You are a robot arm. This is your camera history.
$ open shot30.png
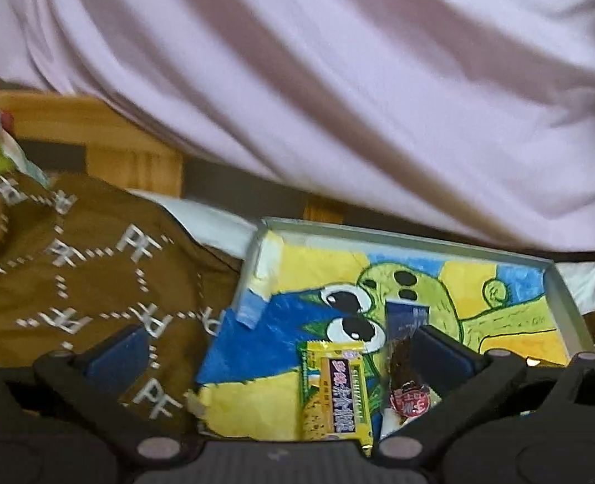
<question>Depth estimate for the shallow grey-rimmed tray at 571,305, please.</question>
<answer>38.1cm</answer>
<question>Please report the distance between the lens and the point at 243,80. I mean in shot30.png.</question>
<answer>37.8cm</answer>
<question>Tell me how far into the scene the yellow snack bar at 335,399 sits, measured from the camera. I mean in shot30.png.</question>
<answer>30.4cm</answer>
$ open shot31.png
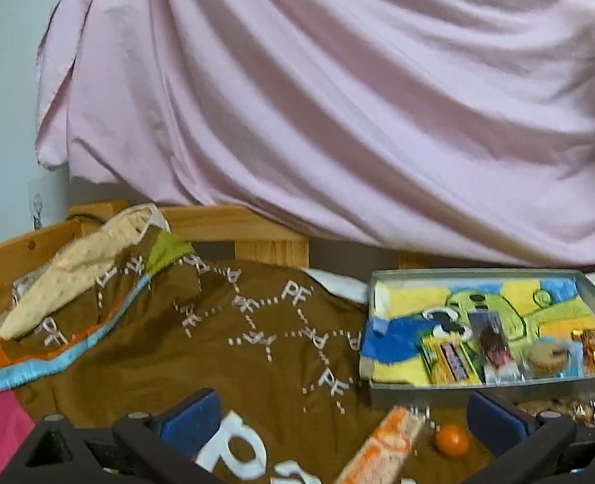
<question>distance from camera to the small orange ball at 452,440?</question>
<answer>29.0cm</answer>
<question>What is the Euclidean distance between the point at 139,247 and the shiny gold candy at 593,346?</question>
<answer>58.6cm</answer>
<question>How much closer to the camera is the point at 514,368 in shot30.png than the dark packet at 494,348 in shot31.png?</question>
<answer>31.2cm</answer>
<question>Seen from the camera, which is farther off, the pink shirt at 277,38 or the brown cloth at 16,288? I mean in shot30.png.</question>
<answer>the pink shirt</answer>
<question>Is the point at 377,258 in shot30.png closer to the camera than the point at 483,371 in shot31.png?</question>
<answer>no</answer>
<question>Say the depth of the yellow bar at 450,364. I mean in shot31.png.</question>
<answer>39.6cm</answer>
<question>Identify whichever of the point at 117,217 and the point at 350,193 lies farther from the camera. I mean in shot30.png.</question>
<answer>the point at 350,193</answer>
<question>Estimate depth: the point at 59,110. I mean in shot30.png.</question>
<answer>40.5cm</answer>
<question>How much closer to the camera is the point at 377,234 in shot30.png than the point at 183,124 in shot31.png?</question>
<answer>17.3cm</answer>
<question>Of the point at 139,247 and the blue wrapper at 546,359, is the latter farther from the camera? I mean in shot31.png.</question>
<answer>no</answer>
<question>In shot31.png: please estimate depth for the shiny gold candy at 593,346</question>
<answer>36.6cm</answer>
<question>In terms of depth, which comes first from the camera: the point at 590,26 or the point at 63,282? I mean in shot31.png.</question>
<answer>the point at 63,282</answer>
